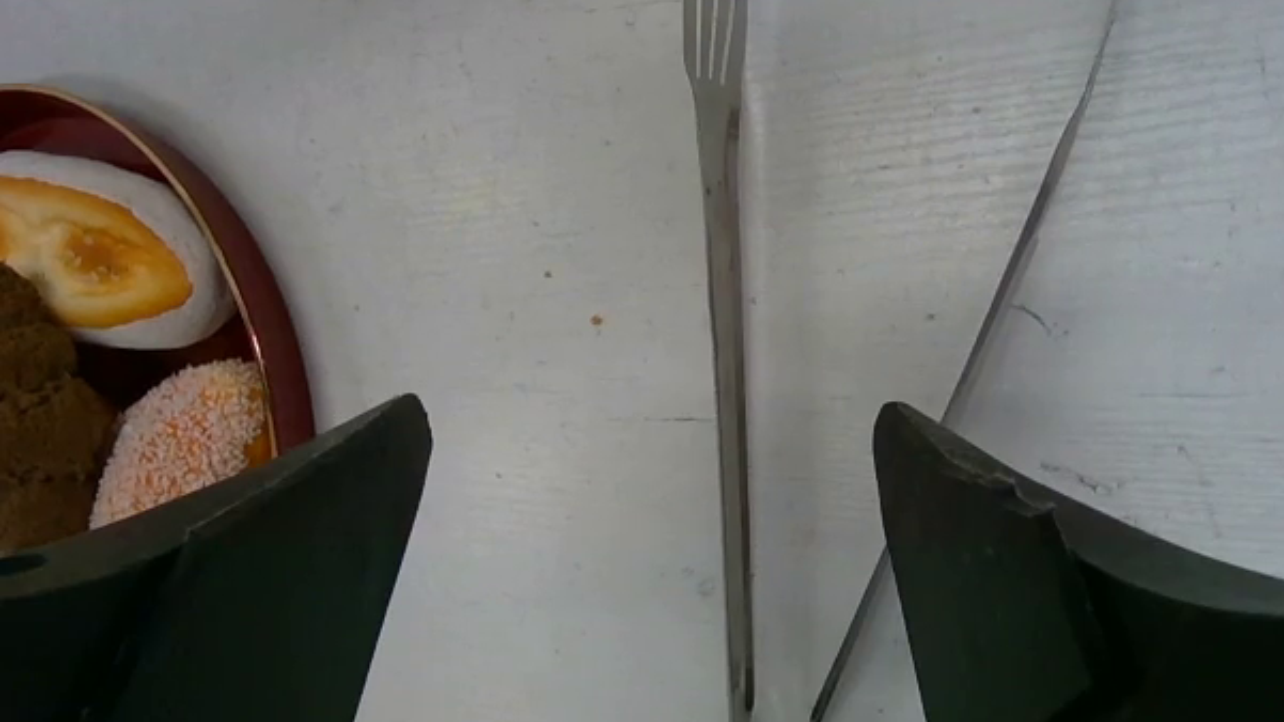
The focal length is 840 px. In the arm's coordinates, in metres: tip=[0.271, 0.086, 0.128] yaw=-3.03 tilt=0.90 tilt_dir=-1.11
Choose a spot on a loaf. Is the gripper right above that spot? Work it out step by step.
Loaf: pixel (112, 248)
Going straight down, the gripper lands at: (815, 361)
Error right in the image ≈ -0.252 m
Error up in the image ≈ 0.034 m
Image right, in the arm's axes = (cos(yaw), sin(yaw)) = (cos(-3.03), sin(-3.03)) = (-0.994, -0.111)
Image up, in the arm's axes = (-sin(yaw), cos(yaw)) = (0.111, -0.994)
Move = error right * image right + error up * image up = -0.252 * (-0.994, -0.111) + 0.034 * (0.111, -0.994) = (0.254, -0.006) m
New position = tip + move = (0.271, 0.086) + (0.254, -0.006) = (0.525, 0.080) m
Length of the move = sqrt(0.254^2 + (-0.006)^2) = 0.254 m
Lined up (within 0.02 m)? 0.254 >= 0.02, so no
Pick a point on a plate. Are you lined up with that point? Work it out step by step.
Plate: pixel (45, 120)
Going straight down, the gripper lands at: (815, 361)
Error right in the image ≈ -0.341 m
Error up in the image ≈ 0.092 m
Image right, in the arm's axes = (cos(yaw), sin(yaw)) = (cos(-3.03), sin(-3.03)) = (-0.994, -0.111)
Image up, in the arm's axes = (-sin(yaw), cos(yaw)) = (0.111, -0.994)
Move = error right * image right + error up * image up = -0.341 * (-0.994, -0.111) + 0.092 * (0.111, -0.994) = (0.349, -0.054) m
New position = tip + move = (0.271, 0.086) + (0.349, -0.054) = (0.620, 0.032) m
Length of the move = sqrt(0.349^2 + (-0.054)^2) = 0.353 m
Lined up (within 0.02 m)? 0.353 >= 0.02, so no
